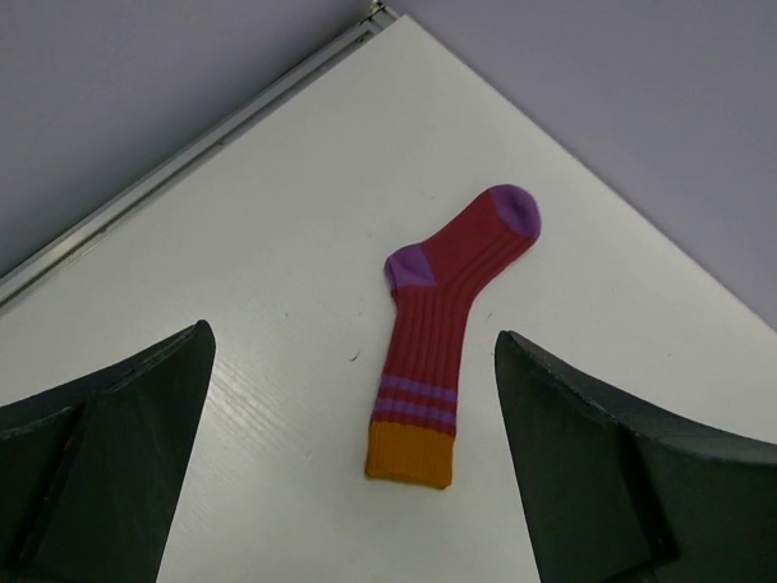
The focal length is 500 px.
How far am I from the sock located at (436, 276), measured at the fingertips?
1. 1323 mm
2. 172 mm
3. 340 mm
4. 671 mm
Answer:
3
